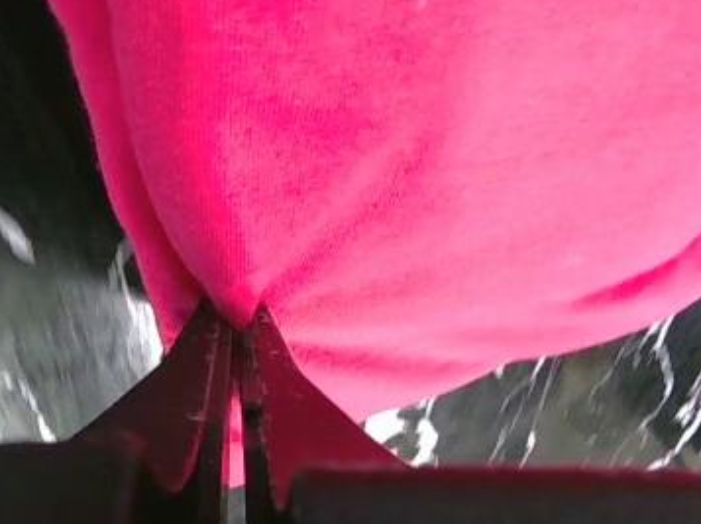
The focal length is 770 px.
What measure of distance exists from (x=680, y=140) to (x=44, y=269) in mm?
124

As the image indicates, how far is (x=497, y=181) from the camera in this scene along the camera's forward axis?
0.143m

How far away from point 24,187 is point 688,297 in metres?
0.166

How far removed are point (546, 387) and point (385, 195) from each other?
129 mm

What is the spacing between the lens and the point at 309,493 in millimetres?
36

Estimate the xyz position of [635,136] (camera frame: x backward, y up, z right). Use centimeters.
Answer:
(-15.3, 2.4, 5.4)

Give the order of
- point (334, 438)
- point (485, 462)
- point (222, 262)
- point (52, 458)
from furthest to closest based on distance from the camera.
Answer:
point (485, 462)
point (222, 262)
point (334, 438)
point (52, 458)

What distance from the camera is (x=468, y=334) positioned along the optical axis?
175 millimetres

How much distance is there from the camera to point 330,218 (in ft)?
0.425

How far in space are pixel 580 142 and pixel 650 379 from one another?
152mm

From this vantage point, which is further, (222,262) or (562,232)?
(562,232)

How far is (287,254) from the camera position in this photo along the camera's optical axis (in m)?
0.128

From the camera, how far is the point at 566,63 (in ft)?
0.442

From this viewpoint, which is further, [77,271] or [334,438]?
[77,271]

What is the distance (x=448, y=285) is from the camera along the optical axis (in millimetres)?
155

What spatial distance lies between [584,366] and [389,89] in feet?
0.489

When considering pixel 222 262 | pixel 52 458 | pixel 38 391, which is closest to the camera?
pixel 52 458

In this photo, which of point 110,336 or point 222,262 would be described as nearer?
point 222,262

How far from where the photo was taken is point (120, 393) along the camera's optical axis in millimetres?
154

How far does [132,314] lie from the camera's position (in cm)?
14.2

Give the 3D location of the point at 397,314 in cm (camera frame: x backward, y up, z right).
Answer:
(-15.4, -1.0, 0.9)

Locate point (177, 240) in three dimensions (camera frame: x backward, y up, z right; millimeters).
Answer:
(-120, 3, -28)

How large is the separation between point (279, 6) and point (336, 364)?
0.081 metres
